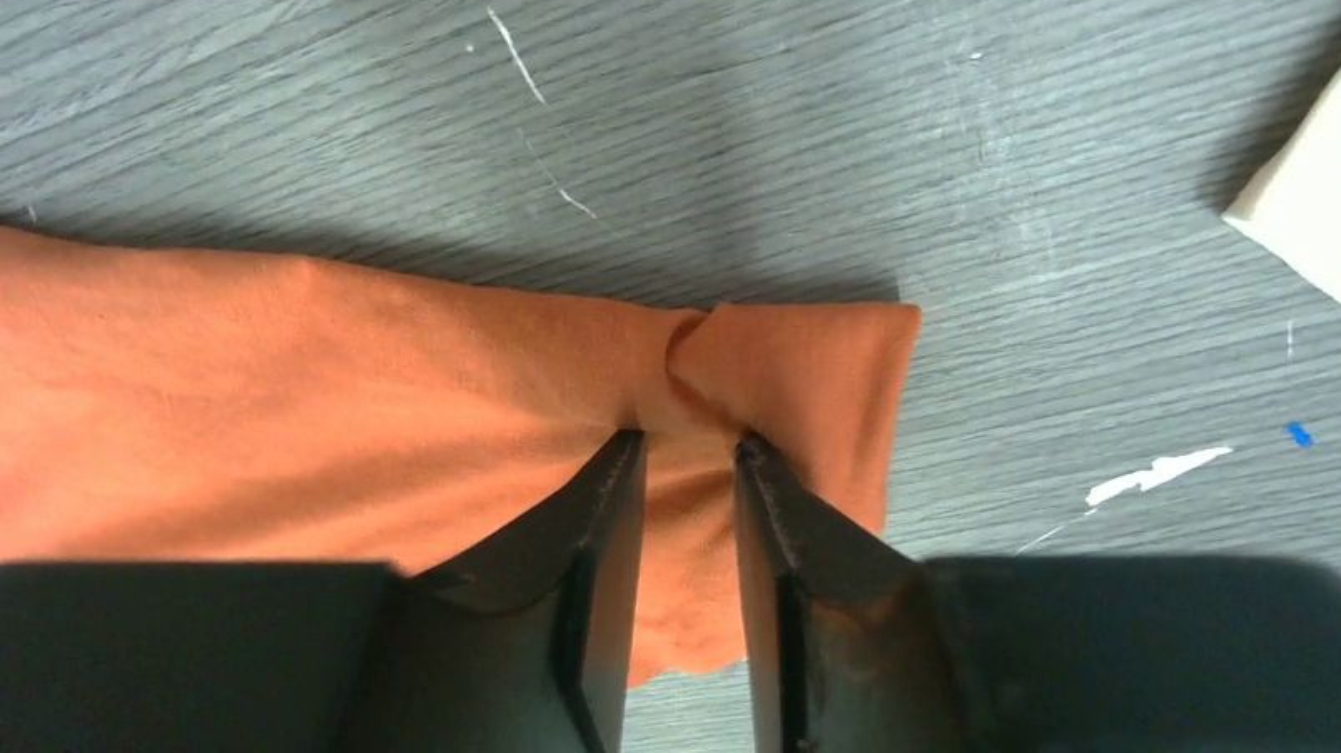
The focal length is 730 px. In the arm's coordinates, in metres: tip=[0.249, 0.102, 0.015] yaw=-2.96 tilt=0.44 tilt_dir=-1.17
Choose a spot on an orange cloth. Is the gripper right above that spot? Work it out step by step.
Orange cloth: pixel (273, 406)
Going straight down, the gripper lands at: (684, 448)
Offset right in the image ~ -0.087 m
Offset up in the image ~ 0.007 m
Image right, in the arm's axes = (cos(yaw), sin(yaw)) = (cos(-2.96), sin(-2.96)) = (-0.984, -0.181)
Image up, in the arm's axes = (-sin(yaw), cos(yaw)) = (0.181, -0.984)
Move = offset right * image right + offset up * image up = -0.087 * (-0.984, -0.181) + 0.007 * (0.181, -0.984) = (0.087, 0.009) m
New position = tip + move = (0.249, 0.102) + (0.087, 0.009) = (0.336, 0.111) m
Length of the move = sqrt(0.087**2 + 0.009**2) = 0.087 m
Lined up (within 0.02 m)? 0.087 >= 0.02, so no
